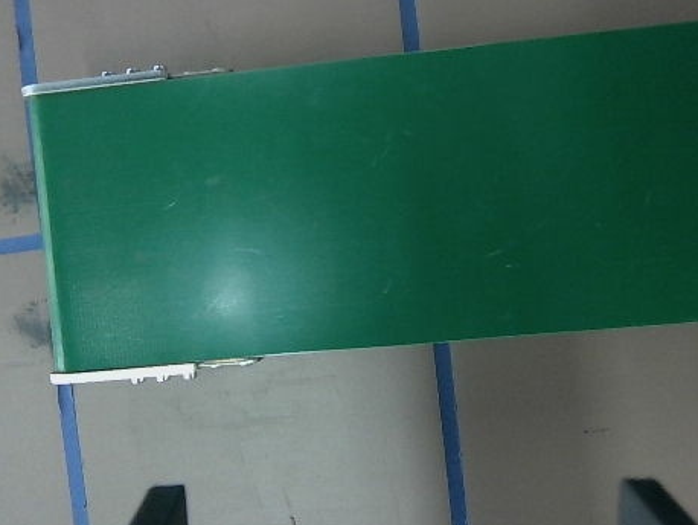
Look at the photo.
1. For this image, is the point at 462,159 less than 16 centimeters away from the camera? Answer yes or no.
no
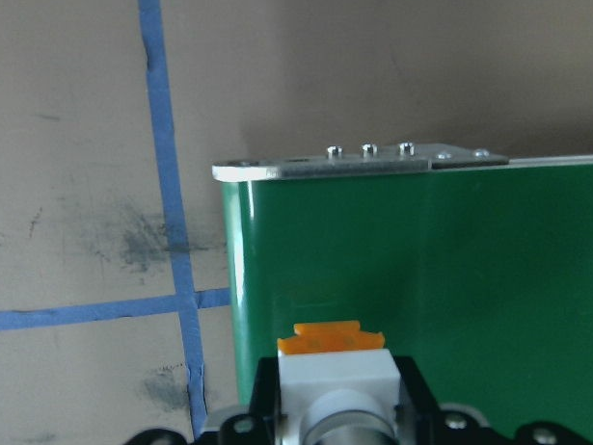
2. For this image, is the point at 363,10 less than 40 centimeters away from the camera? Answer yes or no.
yes
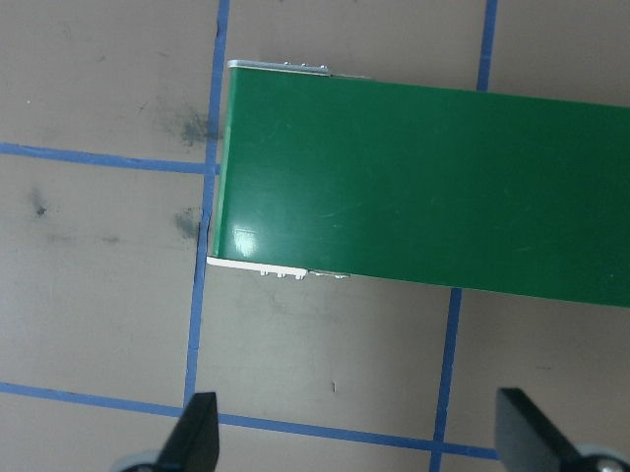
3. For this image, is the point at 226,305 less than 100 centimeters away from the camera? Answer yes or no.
yes
